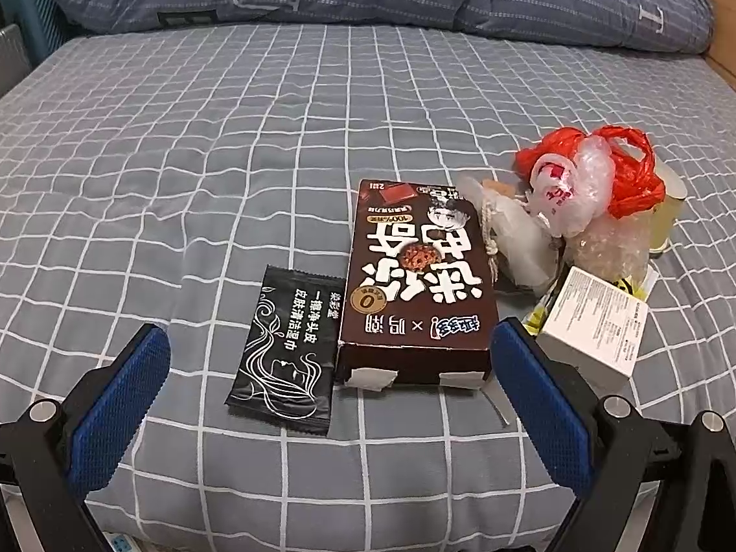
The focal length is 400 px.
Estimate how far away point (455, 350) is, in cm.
19.7
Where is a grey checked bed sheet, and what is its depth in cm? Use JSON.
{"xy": [135, 184], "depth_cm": 37.8}
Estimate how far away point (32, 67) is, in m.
0.783
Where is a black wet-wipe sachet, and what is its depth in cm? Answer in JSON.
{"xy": [283, 380], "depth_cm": 22.4}
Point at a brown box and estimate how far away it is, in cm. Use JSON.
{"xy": [420, 307], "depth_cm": 21.9}
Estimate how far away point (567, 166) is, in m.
0.232
